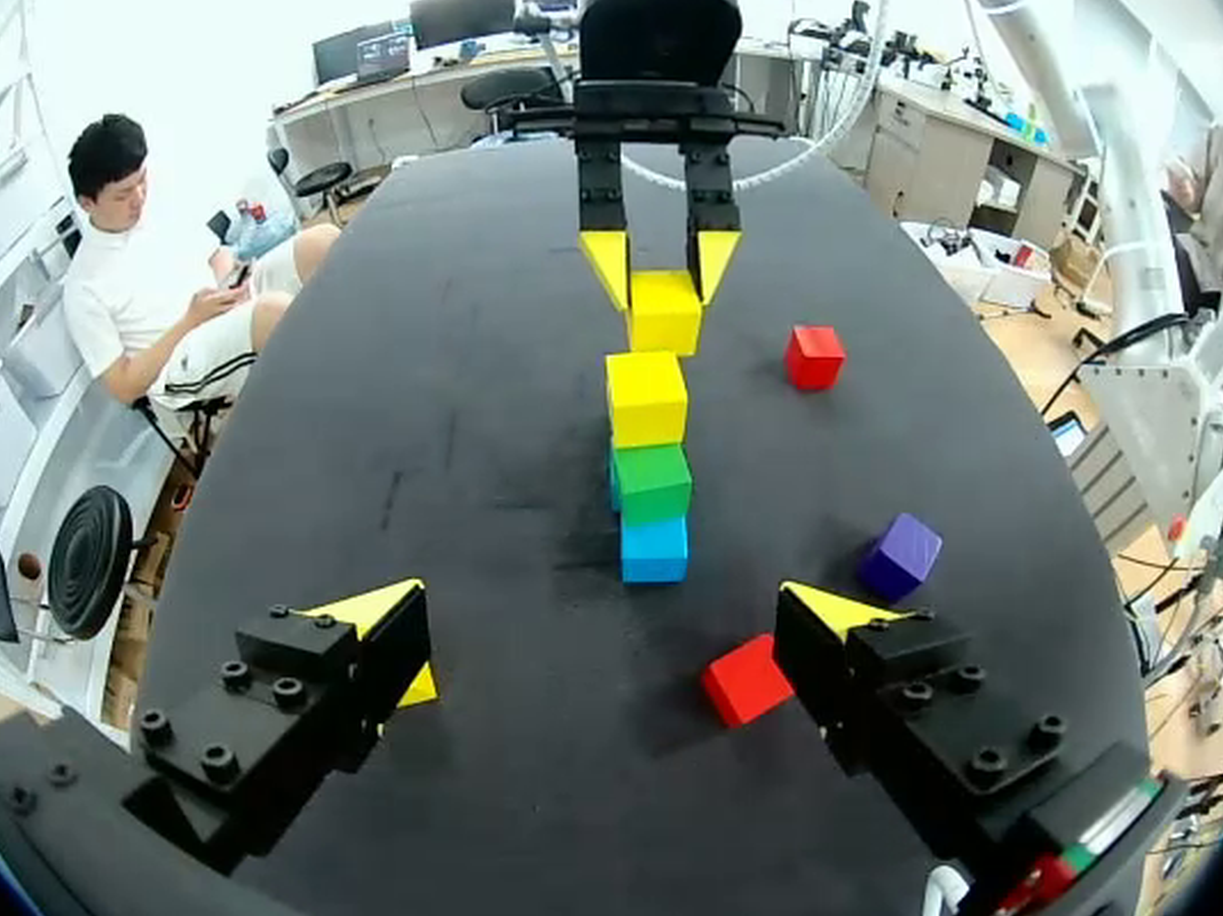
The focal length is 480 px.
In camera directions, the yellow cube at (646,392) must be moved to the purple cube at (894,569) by 5 inches right, 3 inches down and 0 inches forward.
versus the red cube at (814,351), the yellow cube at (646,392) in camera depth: closer
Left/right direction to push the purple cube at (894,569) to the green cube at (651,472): left.
